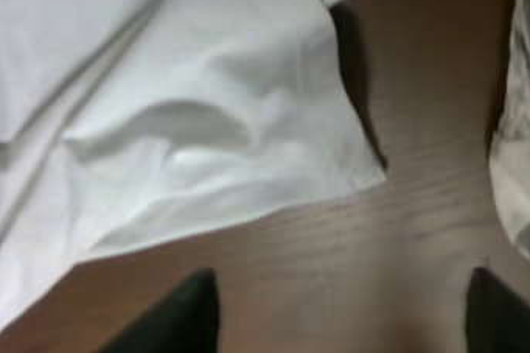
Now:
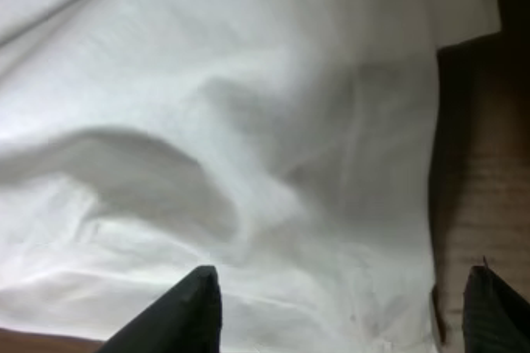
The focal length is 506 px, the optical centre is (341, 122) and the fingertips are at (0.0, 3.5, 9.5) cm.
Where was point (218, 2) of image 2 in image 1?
[206, 15]
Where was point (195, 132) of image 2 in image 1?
[211, 90]
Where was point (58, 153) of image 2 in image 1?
[136, 125]
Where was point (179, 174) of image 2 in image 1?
[209, 119]
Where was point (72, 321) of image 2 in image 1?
[167, 229]
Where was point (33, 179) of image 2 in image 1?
[127, 143]
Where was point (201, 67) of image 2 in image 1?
[205, 53]
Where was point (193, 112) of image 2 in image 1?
[207, 79]
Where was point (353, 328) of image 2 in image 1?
[330, 168]
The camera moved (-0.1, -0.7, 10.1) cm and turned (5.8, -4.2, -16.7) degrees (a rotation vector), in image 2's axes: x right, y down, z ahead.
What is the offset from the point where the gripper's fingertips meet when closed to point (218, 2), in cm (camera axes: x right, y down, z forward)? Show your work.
In image 1: (206, 15)
Lens distortion: small
Corrected for the turn = (206, 15) rotated by (-5.8, 4.2, 16.7) degrees = (274, 40)
Disparity in x = 274 - 218 = 56 px
Pixels from centre = 274 - 341 = -67 px
Depth = (focal length * move right - pixels from centre * move ahead) / disparity = (506 * (-0.1) - (-67) * 10.1) / 56 = (-50.6 - (-676.7)) / 56 = 626.1 / 56 = 11.2 cm
Right of the camera = (x - centre x) * depth / focal length = (218 - 341) * 11.2 / 506 = -2.7 cm
Down from the camera = (y - centre y) * depth / focal length = (2 - 122) * 11.2 / 506 = -2.7 cm
Offset = (right, down, depth) - fingertips = (-2.7, -2.7, 11.2) - (0.0, 3.5, 9.5) = (-2.7, -6.2, 1.7) cm
Between the fingers? no
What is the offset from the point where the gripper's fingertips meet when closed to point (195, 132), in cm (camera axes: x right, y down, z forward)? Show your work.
In image 1: (211, 90)
Lens distortion: small
Corrected for the turn = (211, 90) rotated by (-5.8, 4.2, 16.7) degrees = (257, 111)
Disparity in x = 257 - 195 = 62 px
Pixels from centre = 257 - 341 = -84 px
Depth = (focal length * move right - pixels from centre * move ahead) / disparity = (506 * (-0.1) - (-84) * 10.1) / 62 = (-50.6 - (-848.4)) / 62 = 797.8 / 62 = 12.9 cm
Right of the camera = (x - centre x) * depth / focal length = (195 - 341) * 12.9 / 506 = -3.7 cm
Down from the camera = (y - centre y) * depth / focal length = (132 - 122) * 12.9 / 506 = 0.3 cm
Offset = (right, down, depth) - fingertips = (-3.7, 0.3, 12.9) - (0.0, 3.5, 9.5) = (-3.7, -3.2, 3.4) cm
Between the fingers? no
